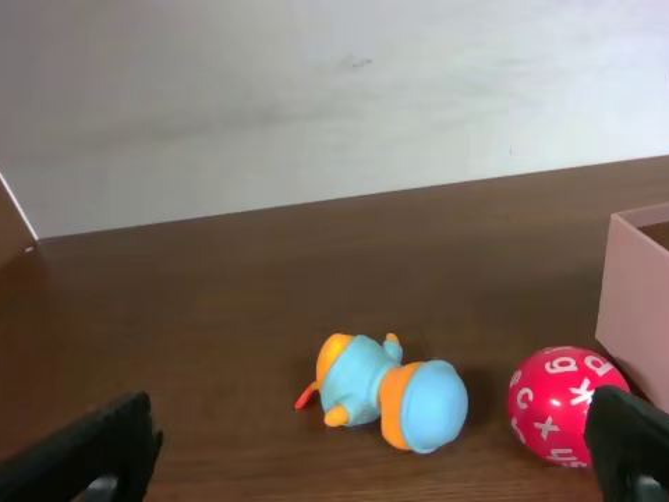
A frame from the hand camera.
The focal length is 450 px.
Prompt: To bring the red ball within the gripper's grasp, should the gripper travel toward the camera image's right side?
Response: Yes.

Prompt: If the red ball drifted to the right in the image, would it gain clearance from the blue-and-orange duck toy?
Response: Yes.

